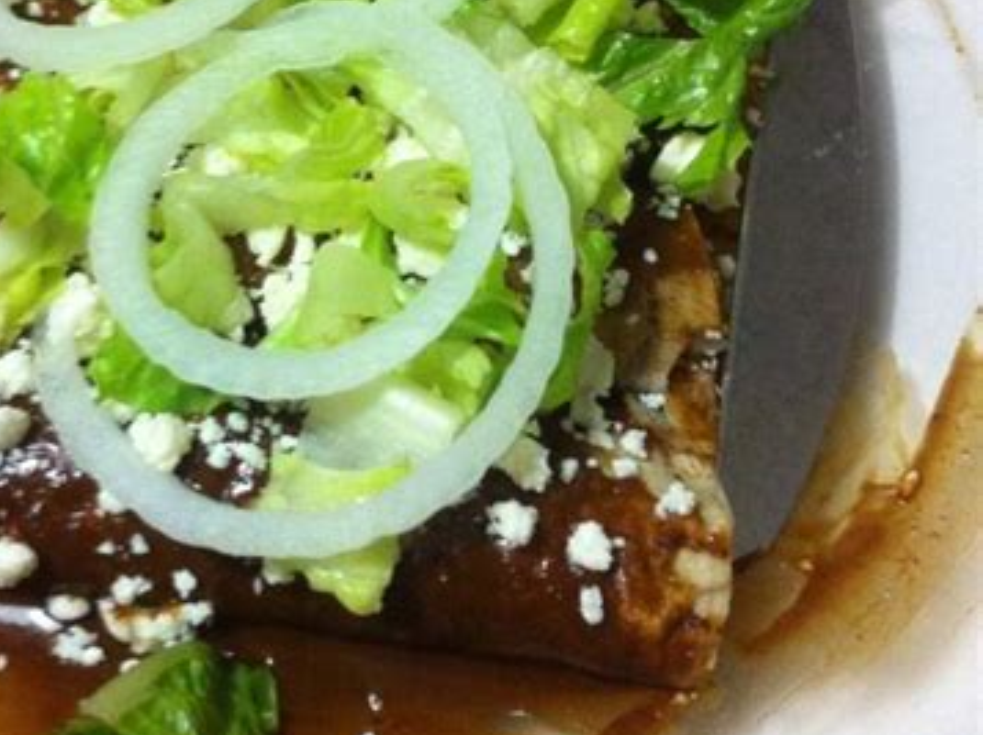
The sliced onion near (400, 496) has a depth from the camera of 33.2 cm.
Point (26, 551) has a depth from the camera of 35.1 cm.
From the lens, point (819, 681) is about 34.4 cm away.
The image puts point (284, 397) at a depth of 33.8 cm.
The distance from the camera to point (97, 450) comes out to 34.3 cm.
